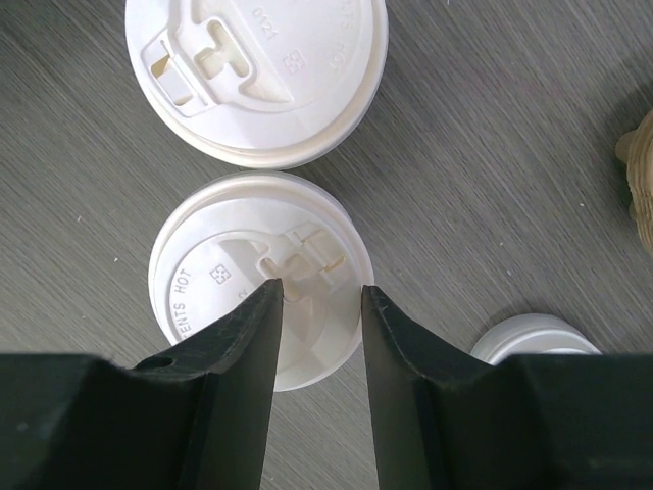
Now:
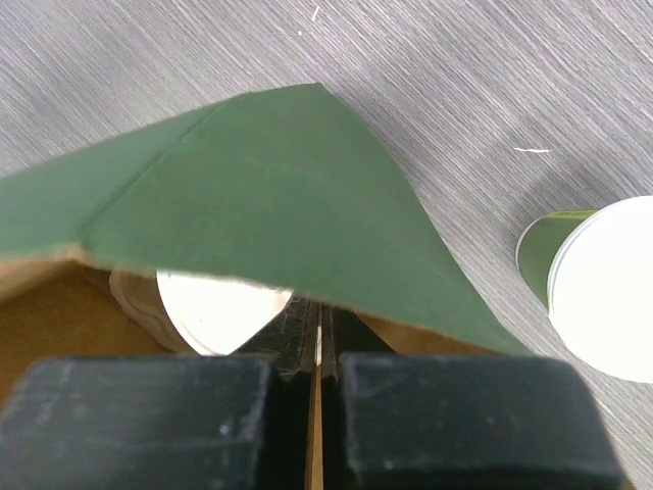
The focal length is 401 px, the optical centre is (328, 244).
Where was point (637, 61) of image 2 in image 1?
out of view
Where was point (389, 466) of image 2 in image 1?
on the gripper
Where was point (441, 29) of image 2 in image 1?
out of view
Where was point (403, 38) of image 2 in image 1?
out of view
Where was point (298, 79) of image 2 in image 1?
out of view
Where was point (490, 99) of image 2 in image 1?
out of view
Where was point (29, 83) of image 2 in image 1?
out of view
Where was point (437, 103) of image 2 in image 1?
out of view
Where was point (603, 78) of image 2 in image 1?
out of view
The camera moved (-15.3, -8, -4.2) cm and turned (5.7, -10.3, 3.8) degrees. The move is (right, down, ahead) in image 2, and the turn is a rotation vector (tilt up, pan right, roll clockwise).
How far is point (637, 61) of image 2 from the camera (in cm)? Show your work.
Same point in image 1: out of view, so can't triangulate
Depth ≈ 26.6 cm
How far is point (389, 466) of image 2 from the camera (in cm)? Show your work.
Same point in image 1: it moves with the camera, so can't triangulate
Depth ≈ 3.0 cm
